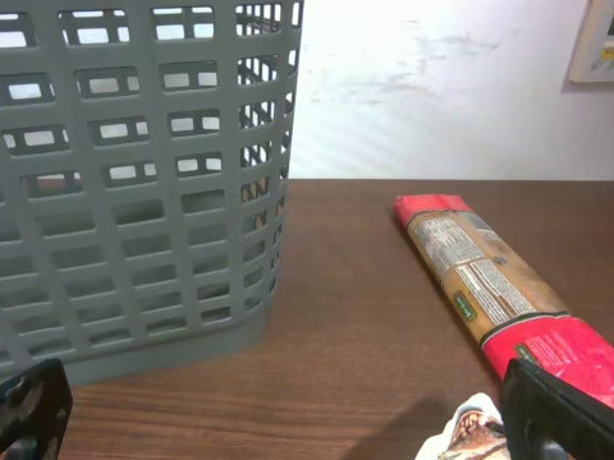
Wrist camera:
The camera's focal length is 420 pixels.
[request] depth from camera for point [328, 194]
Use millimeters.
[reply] 577 millimeters
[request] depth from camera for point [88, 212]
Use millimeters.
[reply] 218 millimeters
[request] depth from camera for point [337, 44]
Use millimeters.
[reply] 531 millimeters
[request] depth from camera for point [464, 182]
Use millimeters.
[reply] 620 millimeters
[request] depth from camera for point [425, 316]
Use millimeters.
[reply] 365 millimeters
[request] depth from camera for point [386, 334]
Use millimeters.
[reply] 346 millimeters
